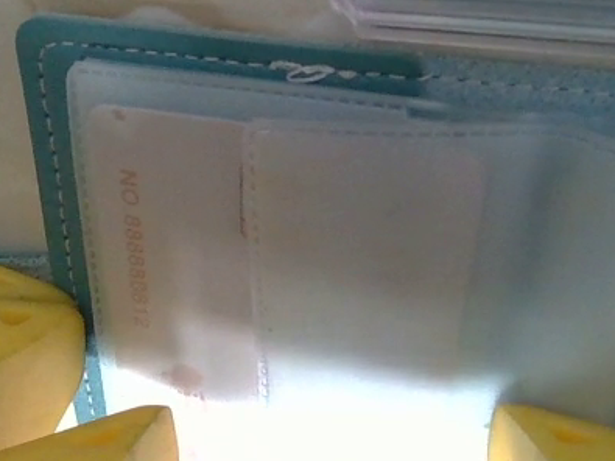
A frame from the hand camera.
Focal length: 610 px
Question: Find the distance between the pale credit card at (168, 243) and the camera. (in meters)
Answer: 0.092 m

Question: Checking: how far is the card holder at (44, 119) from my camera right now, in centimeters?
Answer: 9.1 cm

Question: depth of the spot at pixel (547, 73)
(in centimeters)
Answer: 7.2 cm

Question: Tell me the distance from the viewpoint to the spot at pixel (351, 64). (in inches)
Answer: 3.0 in

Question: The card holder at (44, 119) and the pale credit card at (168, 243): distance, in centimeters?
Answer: 2.6 cm

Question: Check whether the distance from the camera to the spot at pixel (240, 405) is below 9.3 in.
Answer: Yes

